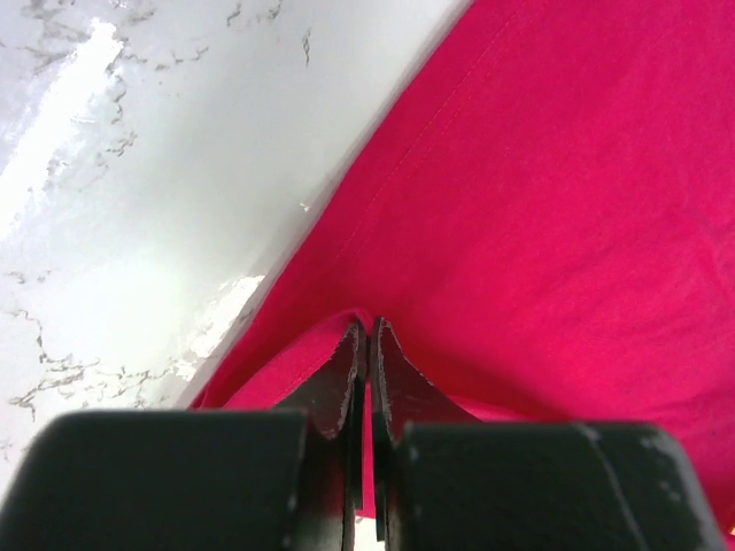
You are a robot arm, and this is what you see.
<question>camera to the surface at <449, 187> distance pls</question>
<answer>17.4 cm.</answer>
<question>camera to the surface at <114, 63> distance pls</question>
<answer>11.7 cm.</answer>
<question>camera to the surface at <8, 420> distance pls</question>
<answer>15.1 cm.</answer>
<question>camera to the surface at <360, 347> distance pls</question>
<answer>12.0 cm.</answer>
